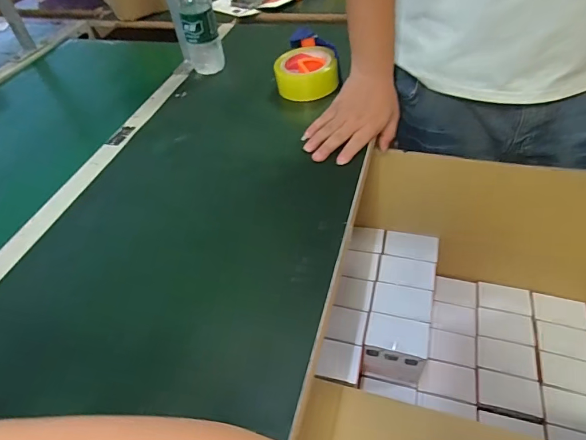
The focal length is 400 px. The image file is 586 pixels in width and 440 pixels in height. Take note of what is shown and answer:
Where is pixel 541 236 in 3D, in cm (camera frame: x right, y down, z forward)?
(47.5, 3.1, 75.7)

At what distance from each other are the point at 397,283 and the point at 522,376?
10.22 inches

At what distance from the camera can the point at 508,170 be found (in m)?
0.742

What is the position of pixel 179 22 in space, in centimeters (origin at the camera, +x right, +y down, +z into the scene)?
(-20.9, -36.5, 73.6)

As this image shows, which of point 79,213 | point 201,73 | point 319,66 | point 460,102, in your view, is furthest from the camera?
point 201,73

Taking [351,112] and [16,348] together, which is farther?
[351,112]

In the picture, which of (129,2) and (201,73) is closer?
(201,73)

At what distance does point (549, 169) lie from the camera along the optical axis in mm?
679

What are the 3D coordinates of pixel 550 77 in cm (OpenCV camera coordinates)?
(35.3, -19.5, 54.4)

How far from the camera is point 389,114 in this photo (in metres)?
0.600

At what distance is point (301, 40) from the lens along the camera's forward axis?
735 mm

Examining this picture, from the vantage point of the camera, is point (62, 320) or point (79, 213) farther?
point (79, 213)

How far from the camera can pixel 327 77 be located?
0.679 metres

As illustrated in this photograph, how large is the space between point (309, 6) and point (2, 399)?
0.975 meters

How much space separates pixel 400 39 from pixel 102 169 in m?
0.504

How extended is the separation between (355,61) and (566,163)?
40.4 cm

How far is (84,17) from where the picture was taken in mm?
1084

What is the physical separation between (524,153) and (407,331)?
363 mm

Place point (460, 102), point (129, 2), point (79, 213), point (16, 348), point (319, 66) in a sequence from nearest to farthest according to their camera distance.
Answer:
point (16, 348), point (79, 213), point (460, 102), point (319, 66), point (129, 2)

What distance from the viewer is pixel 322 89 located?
685 millimetres

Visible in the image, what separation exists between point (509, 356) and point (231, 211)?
0.555 meters

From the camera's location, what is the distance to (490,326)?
73.9 centimetres

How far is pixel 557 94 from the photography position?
1.866 ft
